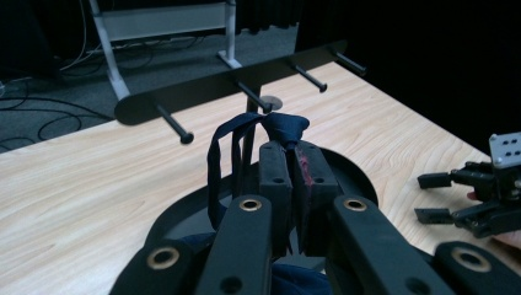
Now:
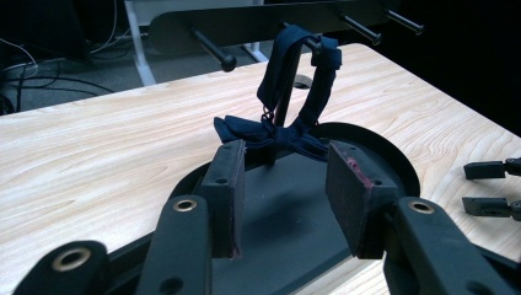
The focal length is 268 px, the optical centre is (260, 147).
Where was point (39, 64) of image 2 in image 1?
[6, 84]
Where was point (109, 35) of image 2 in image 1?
[80, 50]
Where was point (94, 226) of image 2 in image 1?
[76, 269]
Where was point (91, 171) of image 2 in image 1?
[70, 212]
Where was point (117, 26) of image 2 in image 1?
[87, 41]
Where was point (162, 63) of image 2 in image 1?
[137, 76]
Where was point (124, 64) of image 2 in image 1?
[98, 79]
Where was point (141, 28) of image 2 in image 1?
[113, 43]
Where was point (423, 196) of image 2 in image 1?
[383, 209]
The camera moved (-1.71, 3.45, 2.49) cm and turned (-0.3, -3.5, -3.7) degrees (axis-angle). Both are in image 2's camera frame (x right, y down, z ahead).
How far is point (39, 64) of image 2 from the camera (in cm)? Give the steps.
Match in image 1: (6, 84)
Lens distortion: small
Without the rotation = (6, 84) rotated by (0.3, 3.5, 3.7) degrees = (39, 71)
Disparity in y = 71 − 64 = 7 px, too small to triangulate
Depth by eye ≈ 153.3 cm
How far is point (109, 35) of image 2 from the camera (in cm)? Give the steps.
Match in image 1: (80, 50)
Lens distortion: small
Without the rotation = (80, 50) rotated by (0.3, 3.5, 3.7) degrees = (109, 42)
Disparity in y = 42 − 35 = 7 px, too small to triangulate
Depth by eye ≈ 171.6 cm
